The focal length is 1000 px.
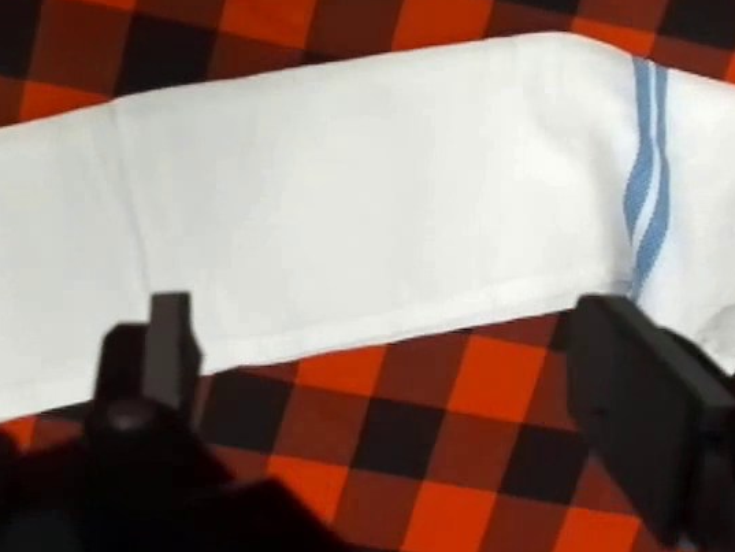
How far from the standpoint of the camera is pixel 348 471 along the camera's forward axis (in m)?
0.526

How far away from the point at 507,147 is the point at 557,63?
0.045 metres

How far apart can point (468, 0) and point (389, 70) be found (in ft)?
0.159

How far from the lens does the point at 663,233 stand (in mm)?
521

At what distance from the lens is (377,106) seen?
0.479 meters

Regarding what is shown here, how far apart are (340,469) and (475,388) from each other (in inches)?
3.17

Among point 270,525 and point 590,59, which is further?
point 590,59

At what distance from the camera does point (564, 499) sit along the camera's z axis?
557mm

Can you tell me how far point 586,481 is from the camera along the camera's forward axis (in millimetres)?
558

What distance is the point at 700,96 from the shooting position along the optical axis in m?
0.512

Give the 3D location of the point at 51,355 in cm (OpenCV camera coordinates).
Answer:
(-15.2, 3.9, 46.9)

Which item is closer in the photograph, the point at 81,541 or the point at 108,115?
the point at 81,541

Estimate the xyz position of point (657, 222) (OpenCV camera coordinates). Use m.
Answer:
(0.138, -0.027, 0.520)

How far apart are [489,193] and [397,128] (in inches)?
2.25

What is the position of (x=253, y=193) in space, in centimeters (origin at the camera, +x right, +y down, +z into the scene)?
(-5.4, -3.9, 47.5)

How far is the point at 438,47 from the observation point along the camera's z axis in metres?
0.479

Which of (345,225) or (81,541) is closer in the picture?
(81,541)

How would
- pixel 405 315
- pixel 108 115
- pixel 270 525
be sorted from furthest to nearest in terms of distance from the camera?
pixel 405 315, pixel 108 115, pixel 270 525

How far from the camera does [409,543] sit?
54.4cm

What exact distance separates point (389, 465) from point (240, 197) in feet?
0.530

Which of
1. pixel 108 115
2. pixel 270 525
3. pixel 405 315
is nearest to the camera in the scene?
pixel 270 525

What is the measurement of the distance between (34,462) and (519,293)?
42.0cm

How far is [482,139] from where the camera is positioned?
496 mm
